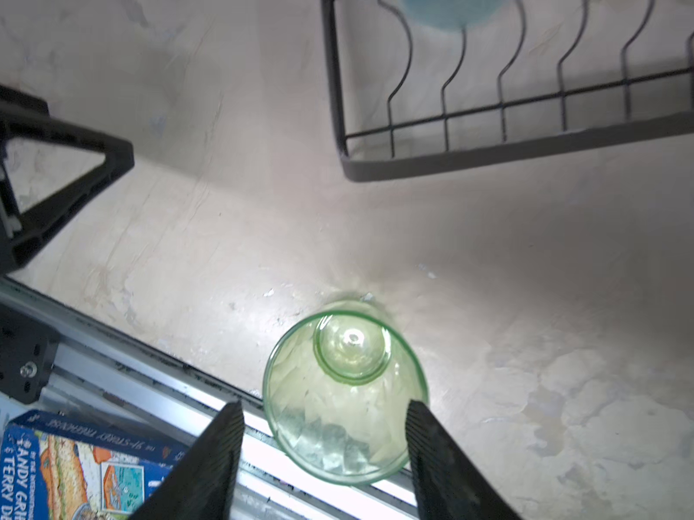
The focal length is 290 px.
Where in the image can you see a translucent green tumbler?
(345, 396)

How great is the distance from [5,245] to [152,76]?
19.8 cm

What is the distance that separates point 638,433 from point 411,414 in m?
0.242

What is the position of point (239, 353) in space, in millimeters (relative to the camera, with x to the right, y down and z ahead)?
(-94, 75, 248)

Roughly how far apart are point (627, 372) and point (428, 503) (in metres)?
0.229

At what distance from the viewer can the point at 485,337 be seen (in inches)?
9.16

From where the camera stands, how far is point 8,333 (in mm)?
257

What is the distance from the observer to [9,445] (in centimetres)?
23.2

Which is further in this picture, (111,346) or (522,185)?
(111,346)

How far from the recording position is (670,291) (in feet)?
0.733

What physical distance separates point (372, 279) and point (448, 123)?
0.408ft

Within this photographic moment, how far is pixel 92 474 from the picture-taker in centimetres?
23.0

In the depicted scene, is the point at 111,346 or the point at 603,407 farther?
the point at 111,346

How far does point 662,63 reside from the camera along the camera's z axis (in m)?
0.213

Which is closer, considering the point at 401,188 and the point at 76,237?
the point at 401,188

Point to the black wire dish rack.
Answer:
(498, 154)

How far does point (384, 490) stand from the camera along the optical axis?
245 millimetres

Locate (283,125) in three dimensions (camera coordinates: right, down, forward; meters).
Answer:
(-0.053, -0.103, 0.236)

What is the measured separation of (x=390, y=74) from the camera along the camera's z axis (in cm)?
22.7
